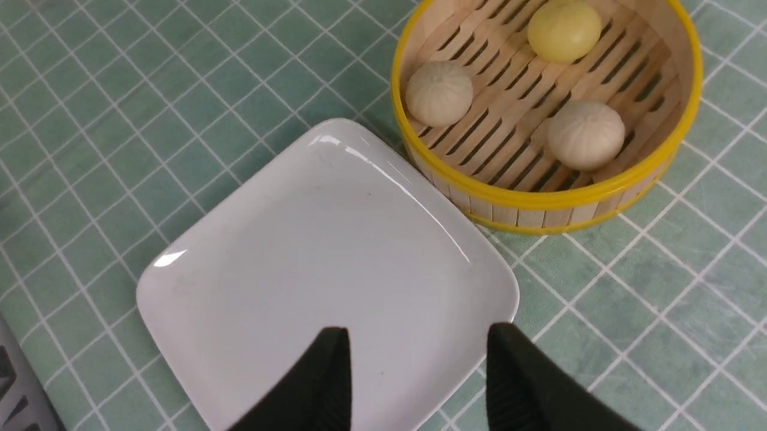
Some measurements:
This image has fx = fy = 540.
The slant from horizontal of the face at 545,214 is 86°.
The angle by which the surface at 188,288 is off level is 20°.
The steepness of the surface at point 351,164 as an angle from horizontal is 26°.
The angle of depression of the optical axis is 64°.
